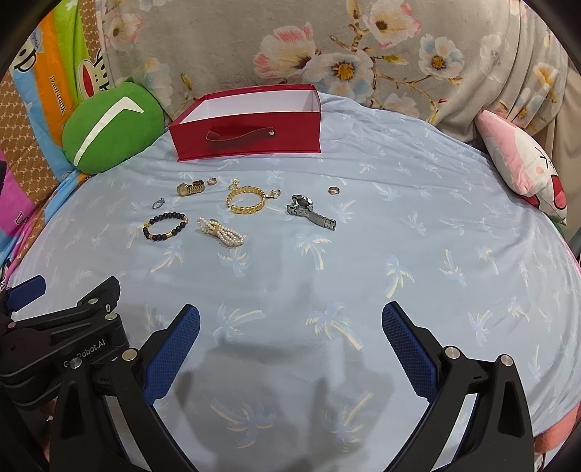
Q: Less than 0.8 meters between the lens and point 391,195?
A: yes
Q: Is the camera closer to point 201,193 than to point 159,126?
A: yes
Q: i need the depth for point 312,232
Answer in a sentence.
A: In this image, the depth of point 312,232 is roughly 0.28 meters.
Q: How far back from the lens is point 429,189? Answer in a sentence.
A: The depth of point 429,189 is 0.36 meters.
Q: Estimate the distance that separates point 417,260 and point 293,198. Answer in a sentence.
A: The distance of point 417,260 from point 293,198 is about 0.18 meters.
